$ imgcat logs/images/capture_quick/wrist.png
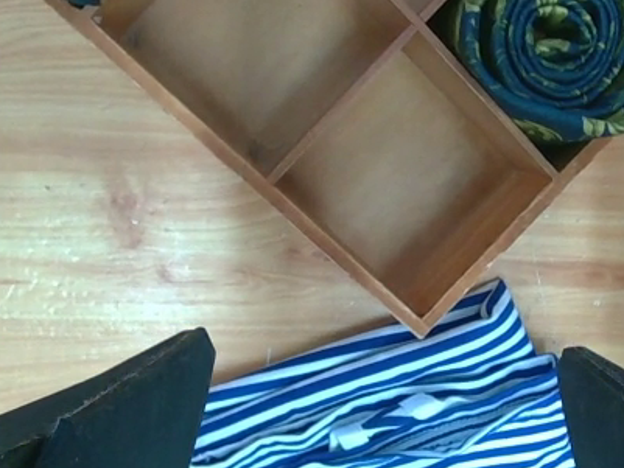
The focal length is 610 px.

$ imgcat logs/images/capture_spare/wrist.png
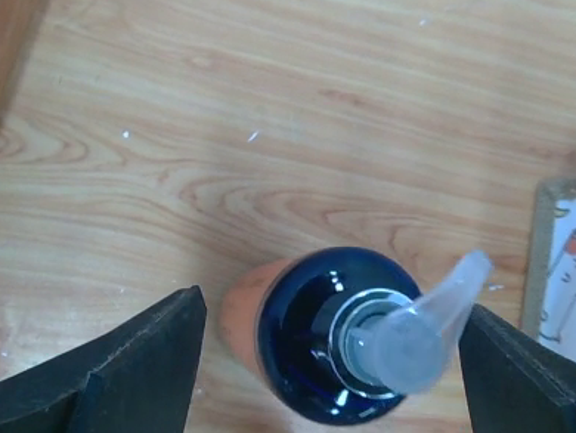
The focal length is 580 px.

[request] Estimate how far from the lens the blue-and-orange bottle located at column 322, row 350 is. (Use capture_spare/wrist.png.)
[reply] It's about 15.4 cm away.
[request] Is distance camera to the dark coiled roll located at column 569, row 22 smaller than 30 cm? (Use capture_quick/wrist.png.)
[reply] yes
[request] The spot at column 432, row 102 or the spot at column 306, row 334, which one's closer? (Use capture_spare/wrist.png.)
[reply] It looks like the spot at column 306, row 334 is nearer.
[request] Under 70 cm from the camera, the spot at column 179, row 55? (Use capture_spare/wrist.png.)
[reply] yes
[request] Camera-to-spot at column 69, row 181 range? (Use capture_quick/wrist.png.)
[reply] It's roughly 27.9 cm from the lens.
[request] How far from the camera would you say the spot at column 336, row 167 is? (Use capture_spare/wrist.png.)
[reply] 32.0 cm from the camera.
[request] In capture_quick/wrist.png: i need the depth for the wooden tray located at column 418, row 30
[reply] Estimated at 23.2 cm.
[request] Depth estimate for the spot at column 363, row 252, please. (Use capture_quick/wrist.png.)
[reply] The depth is 29.1 cm.
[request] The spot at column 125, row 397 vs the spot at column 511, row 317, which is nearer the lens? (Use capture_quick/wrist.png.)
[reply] Closer: the spot at column 125, row 397
